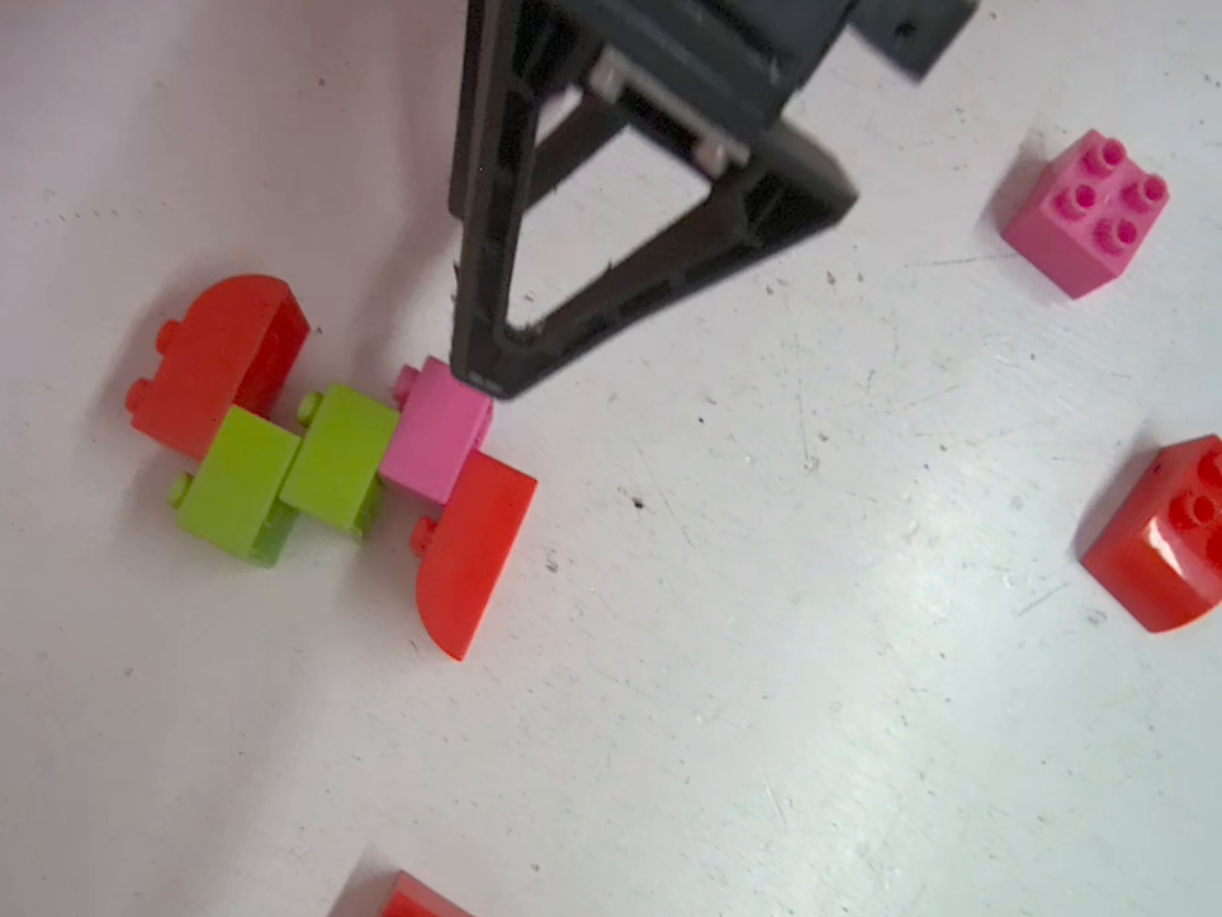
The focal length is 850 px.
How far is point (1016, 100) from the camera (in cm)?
27.7
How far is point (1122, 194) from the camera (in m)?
0.26
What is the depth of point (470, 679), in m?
0.24
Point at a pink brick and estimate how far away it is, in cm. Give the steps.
Location: (1081, 227)
Edges: (1043, 175), (1135, 253)
Apparent span = sqrt((1135 - 1043)^2 + (253 - 175)^2) = 121 px
Real span: about 3.4 cm
Distance = focal length * real span / apparent span = 850 * 3.4 / 121 = 23.9 cm
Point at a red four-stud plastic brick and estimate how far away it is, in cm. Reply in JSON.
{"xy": [1175, 549], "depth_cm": 25.0}
